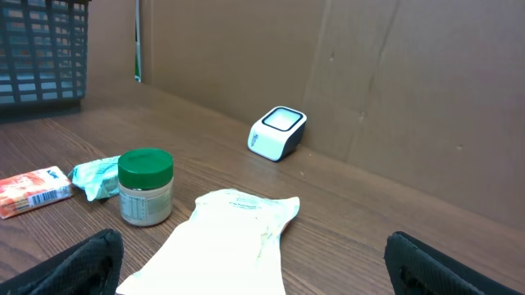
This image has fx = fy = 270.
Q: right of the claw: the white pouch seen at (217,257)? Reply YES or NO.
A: NO
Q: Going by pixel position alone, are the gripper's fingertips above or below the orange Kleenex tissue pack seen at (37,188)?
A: below
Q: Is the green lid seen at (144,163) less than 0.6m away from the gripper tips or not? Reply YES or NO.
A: YES
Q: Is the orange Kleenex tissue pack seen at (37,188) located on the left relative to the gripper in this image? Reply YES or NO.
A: YES
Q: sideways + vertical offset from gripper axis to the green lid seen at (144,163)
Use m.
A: 0.144m to the left, 0.084m down
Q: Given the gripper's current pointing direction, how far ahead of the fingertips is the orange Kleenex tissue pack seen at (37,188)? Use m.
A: approximately 0.213m
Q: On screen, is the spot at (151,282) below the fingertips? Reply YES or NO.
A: YES
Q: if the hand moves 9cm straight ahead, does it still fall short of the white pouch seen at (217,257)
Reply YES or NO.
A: YES
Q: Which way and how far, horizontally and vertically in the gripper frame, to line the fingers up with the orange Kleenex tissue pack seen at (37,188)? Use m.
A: 0.290m to the left, 0.119m down
